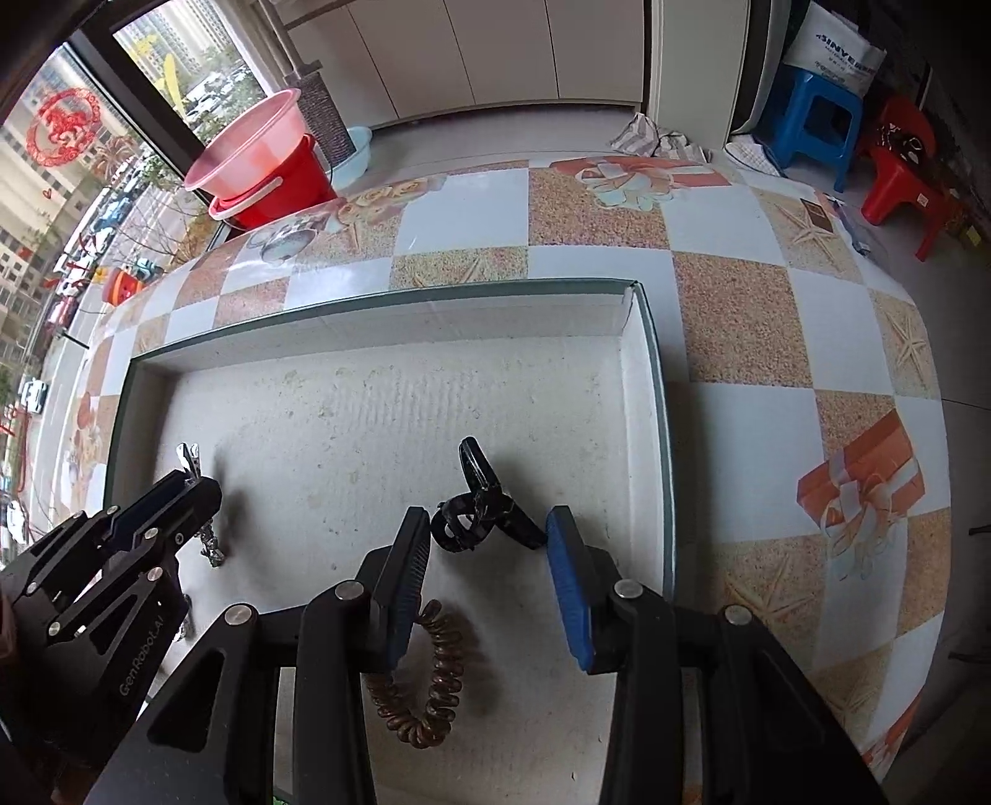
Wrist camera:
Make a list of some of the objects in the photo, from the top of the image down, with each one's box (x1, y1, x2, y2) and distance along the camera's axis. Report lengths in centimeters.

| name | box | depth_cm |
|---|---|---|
| pink plastic basin | [184, 89, 307, 199] | 56.3 |
| red plastic bucket | [209, 134, 336, 230] | 76.5 |
| white cardboard box | [107, 280, 674, 805] | 15.4 |
| black hair clip | [431, 437, 547, 552] | 12.2 |
| brown spiral hair tie | [364, 599, 463, 749] | 9.5 |

